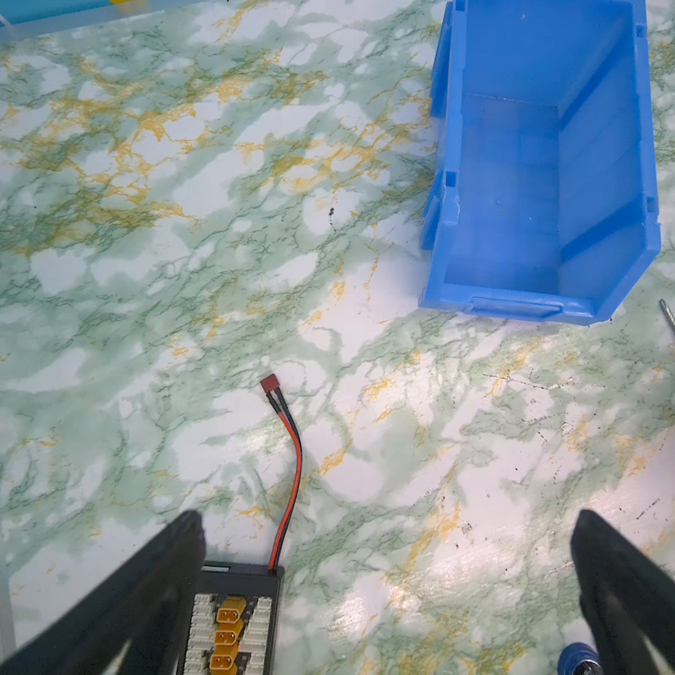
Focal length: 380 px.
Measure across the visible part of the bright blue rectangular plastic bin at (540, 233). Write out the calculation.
True size ~ 15.6 cm
Edges: (438, 160), (654, 162)
Size in pixels = sqrt((654 - 438)**2 + (162 - 160)**2) = 216 px
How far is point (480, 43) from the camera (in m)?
0.342
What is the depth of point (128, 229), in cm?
35.0
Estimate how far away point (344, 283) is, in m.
0.356
